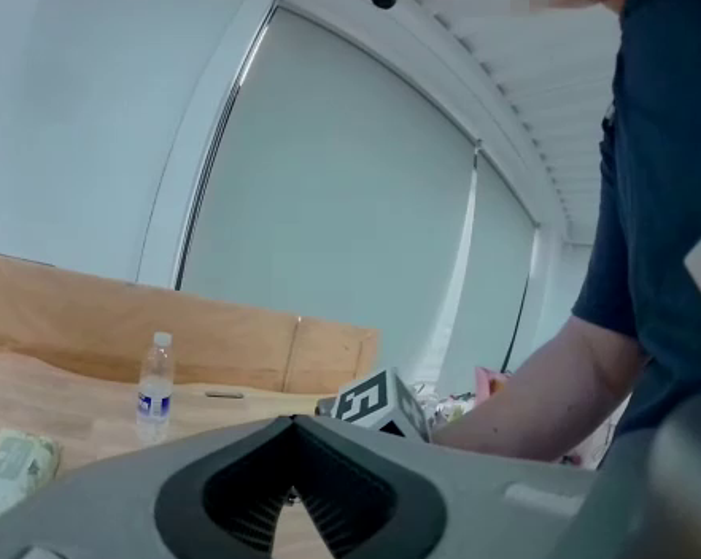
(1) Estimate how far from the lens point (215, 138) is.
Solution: approx. 78.5 cm
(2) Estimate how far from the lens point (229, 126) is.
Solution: approx. 81.6 cm
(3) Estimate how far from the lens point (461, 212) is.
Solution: approx. 176.6 cm
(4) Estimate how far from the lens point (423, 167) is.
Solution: approx. 148.6 cm
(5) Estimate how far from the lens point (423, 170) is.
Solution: approx. 148.5 cm
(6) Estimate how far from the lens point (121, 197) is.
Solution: approx. 47.7 cm
